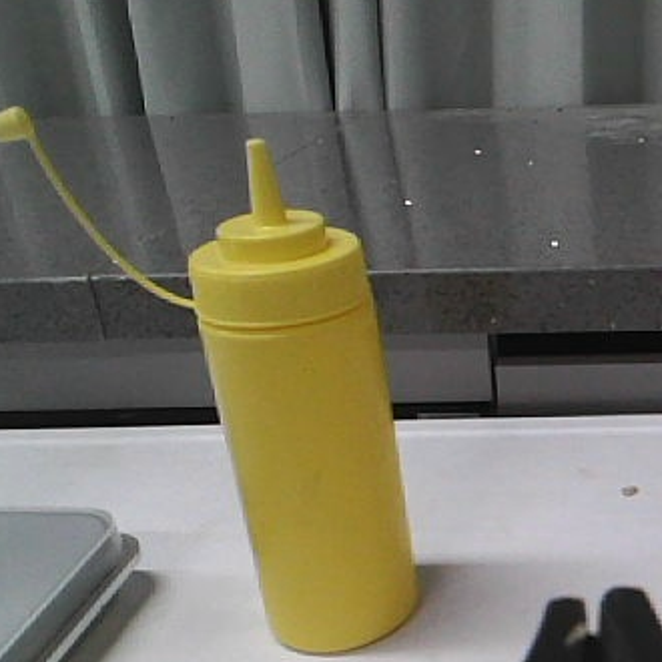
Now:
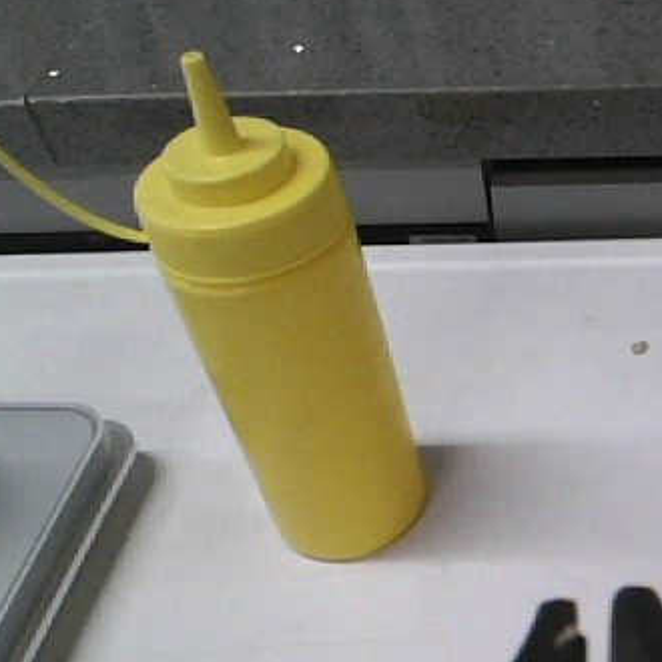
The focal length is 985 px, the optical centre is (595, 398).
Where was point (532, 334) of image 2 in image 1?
[528, 481]
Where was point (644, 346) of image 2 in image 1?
[634, 490]
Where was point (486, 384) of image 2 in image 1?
[482, 518]
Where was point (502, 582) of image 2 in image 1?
out of view
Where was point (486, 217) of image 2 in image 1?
[490, 396]
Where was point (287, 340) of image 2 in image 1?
[306, 388]
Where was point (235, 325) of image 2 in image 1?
[261, 370]
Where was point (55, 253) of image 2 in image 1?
[86, 428]
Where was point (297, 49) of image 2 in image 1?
hidden
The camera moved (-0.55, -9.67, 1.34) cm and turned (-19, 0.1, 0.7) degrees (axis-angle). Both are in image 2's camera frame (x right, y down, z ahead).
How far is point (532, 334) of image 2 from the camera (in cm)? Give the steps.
Match in image 1: (528, 481)
Lens distortion: small
Without the rotation = (528, 481) rotated by (19, -0.1, -0.7) degrees = (523, 150)
Parallax in y = 150 - 334 = -184 px
Pixels from centre = 150 - 398 = -248 px
Depth = (focal length × move down - pixels from centre × move ahead) / parallax = (985 × (-9.67) - (-248) × 1.34) / (-184) = (-9524.95 - (-332.32)) / (-184) = -9192.63 / (-184) = 50.0 cm
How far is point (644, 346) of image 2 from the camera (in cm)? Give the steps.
Match in image 1: (634, 490)
Lens distortion: small
Without the rotation = (634, 490) rotated by (19, -0.1, -0.7) degrees = (632, 158)
Parallax in y = 158 - 346 = -188 px
Pixels from centre = 158 - 398 = -240 px
Depth = (focal length × move down - pixels from centre × move ahead) / parallax = (985 × (-9.67) - (-240) × 1.34) / (-188) = (-9524.95 - (-321.6)) / (-188) = -9203.35 / (-188) = 49.0 cm
